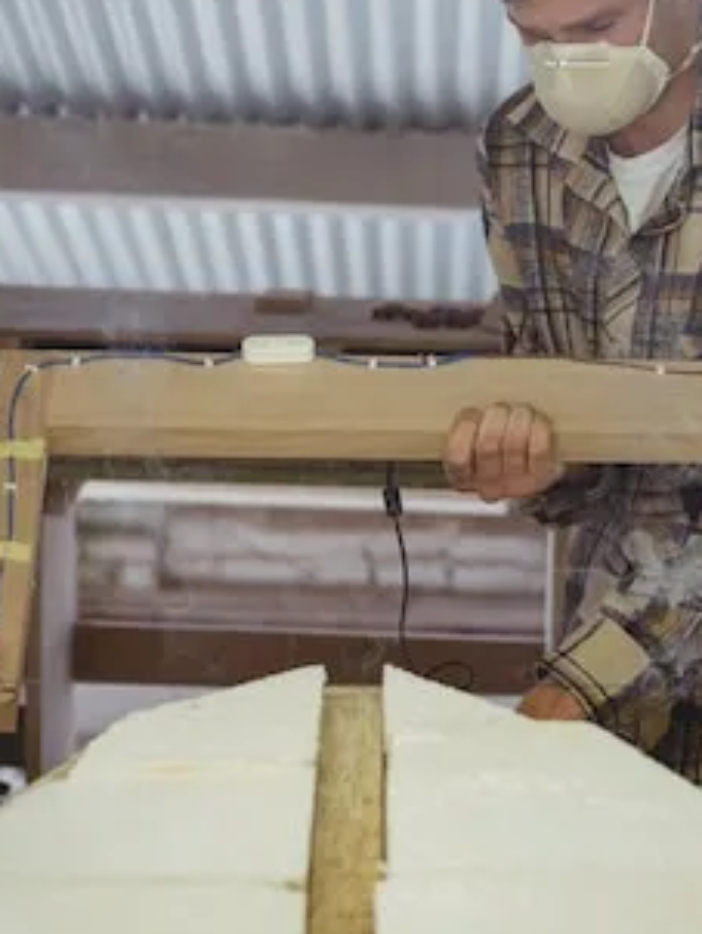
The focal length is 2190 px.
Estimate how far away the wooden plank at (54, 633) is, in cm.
264.6
